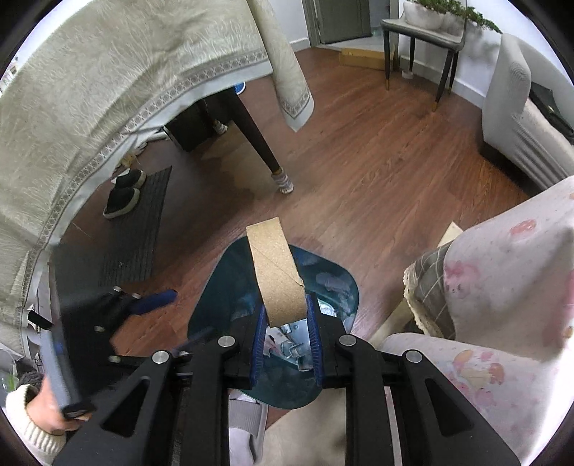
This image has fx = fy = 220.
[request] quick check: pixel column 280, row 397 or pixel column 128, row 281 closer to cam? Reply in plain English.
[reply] Looking at pixel column 280, row 397 and pixel column 128, row 281, the camera sits closer to pixel column 280, row 397.
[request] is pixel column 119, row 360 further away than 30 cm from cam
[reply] No.
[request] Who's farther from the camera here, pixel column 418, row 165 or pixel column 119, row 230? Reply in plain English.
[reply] Between pixel column 119, row 230 and pixel column 418, row 165, the one that lies farther from the camera is pixel column 119, row 230.
